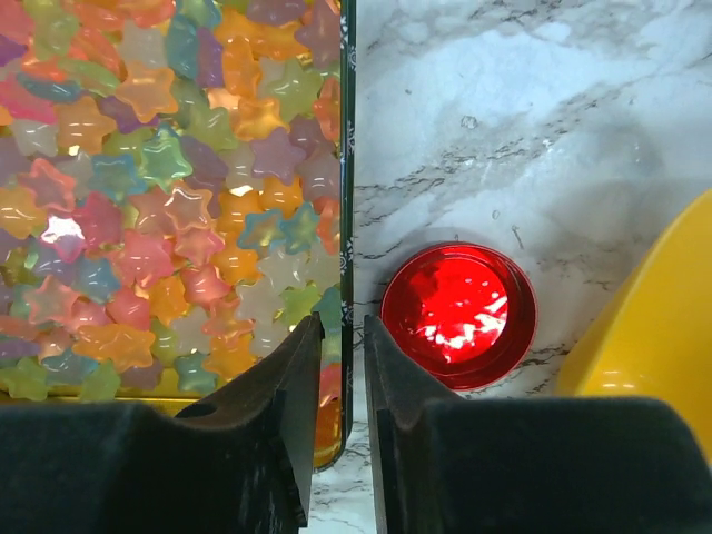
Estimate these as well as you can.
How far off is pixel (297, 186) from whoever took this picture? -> 16.9 centimeters
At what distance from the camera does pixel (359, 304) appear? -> 19.3 centimeters
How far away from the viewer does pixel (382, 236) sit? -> 18.7 centimeters
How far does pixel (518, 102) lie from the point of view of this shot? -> 17.5 centimeters
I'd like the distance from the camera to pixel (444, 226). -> 18.6 centimeters
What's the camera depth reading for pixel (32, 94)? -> 16.0 centimeters
